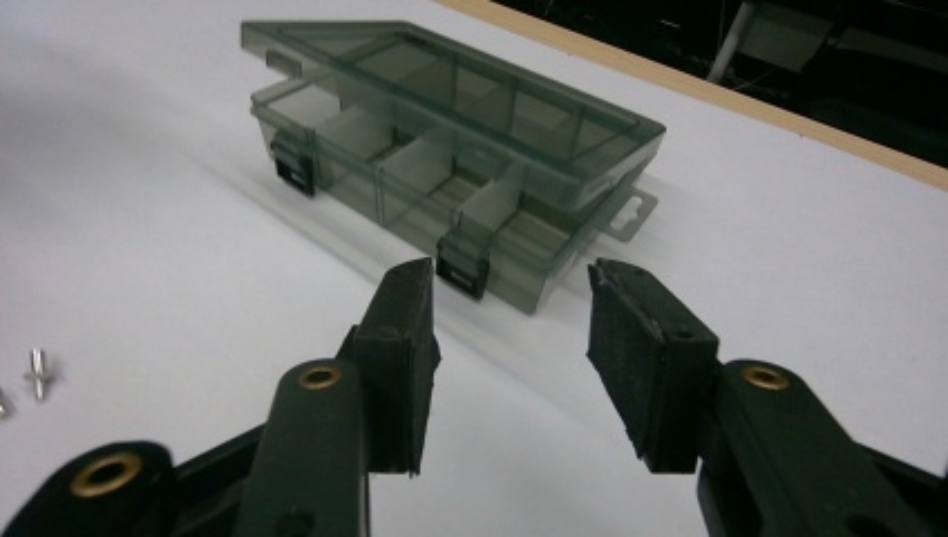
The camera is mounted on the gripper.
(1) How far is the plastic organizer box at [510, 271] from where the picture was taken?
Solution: The camera sees the plastic organizer box at [510, 271] at a depth of 22.1 centimeters.
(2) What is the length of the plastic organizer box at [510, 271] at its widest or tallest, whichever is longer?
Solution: Along its longest axis, the plastic organizer box at [510, 271] measures 22.0 centimeters.
